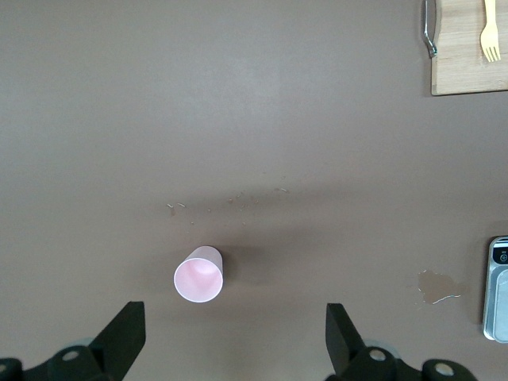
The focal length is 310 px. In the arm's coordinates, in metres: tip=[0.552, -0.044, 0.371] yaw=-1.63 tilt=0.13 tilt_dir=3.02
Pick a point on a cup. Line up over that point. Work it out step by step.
Cup: pixel (198, 279)
Where the gripper would land: (252, 182)
Gap right in the image ≈ -0.095 m
Gap up in the image ≈ -0.163 m
Image right, in the arm's axes = (cos(yaw), sin(yaw)) = (cos(-1.63), sin(-1.63)) = (-0.059, -0.998)
Image up, in the arm's axes = (-sin(yaw), cos(yaw)) = (0.998, -0.059)
Move = gap right × image right + gap up × image up = -0.095 × (-0.059, -0.998) + (-0.163) × (0.998, -0.059) = (-0.157, 0.104) m
Target = tip + move = (0.552, -0.044) + (-0.157, 0.104) = (0.395, 0.060) m
Length of the move = √((-0.157)² + 0.104²) = 0.188 m
Already lined up (within 0.02 m)? 0.188 ≥ 0.02, so no
